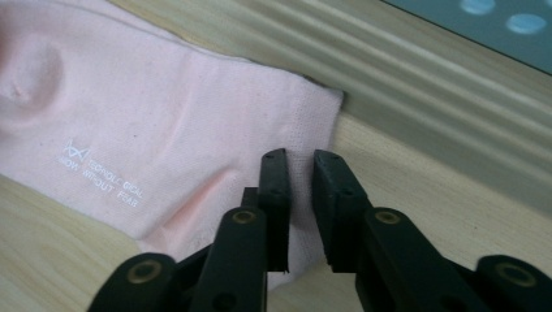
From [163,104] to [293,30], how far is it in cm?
6.6

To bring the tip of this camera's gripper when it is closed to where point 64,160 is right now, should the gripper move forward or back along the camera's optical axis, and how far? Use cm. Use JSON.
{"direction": "forward", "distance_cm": 2.1}

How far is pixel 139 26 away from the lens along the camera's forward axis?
5.07 inches

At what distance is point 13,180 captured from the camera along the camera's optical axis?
140 mm

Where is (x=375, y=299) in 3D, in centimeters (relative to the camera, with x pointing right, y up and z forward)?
(2.3, -3.3, 6.5)

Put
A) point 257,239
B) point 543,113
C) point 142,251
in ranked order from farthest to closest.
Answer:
point 142,251 → point 543,113 → point 257,239

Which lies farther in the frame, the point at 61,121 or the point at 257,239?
the point at 61,121

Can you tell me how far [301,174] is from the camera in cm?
9.7

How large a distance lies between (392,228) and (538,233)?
0.083m

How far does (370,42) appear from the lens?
0.114 metres

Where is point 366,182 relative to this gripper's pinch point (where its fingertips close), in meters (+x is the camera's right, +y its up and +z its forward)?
(0.028, -0.004, 0.002)

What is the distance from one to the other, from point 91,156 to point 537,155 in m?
0.186

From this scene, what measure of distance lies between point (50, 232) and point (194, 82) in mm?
103

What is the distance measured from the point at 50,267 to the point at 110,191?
0.168 ft

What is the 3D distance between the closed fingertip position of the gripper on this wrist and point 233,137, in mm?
32

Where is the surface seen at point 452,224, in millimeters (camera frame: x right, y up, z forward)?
(69, -27, 110)

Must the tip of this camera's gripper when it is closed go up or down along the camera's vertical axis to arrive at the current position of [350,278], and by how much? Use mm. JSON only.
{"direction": "down", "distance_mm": 44}

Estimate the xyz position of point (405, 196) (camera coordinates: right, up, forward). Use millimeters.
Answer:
(52, -17, 113)

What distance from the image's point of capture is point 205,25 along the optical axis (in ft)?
0.407

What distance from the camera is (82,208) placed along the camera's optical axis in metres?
0.134

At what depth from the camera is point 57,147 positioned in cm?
13.4

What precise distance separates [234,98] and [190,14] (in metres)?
0.043

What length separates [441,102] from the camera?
0.362 ft

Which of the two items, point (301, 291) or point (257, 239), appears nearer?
point (257, 239)

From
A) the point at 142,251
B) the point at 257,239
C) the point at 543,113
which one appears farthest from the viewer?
the point at 142,251

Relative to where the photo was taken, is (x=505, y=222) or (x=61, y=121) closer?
(x=505, y=222)

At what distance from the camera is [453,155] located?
0.360 ft
